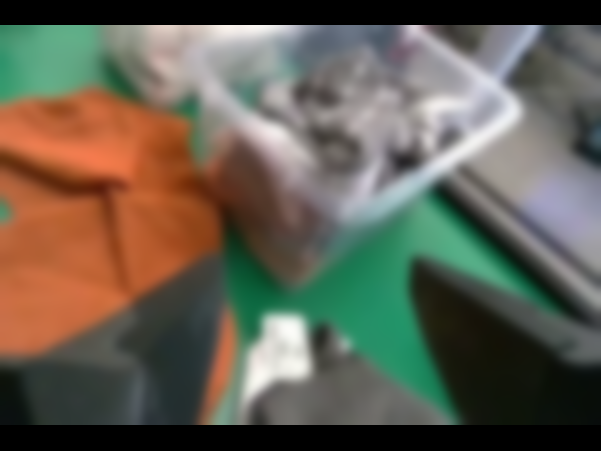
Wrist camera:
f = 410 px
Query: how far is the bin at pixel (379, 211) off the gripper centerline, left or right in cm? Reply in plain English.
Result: The lateral move that lines the hand up with the bin at pixel (379, 211) is 4.6 centimeters right.
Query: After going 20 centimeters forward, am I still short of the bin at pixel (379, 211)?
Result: No
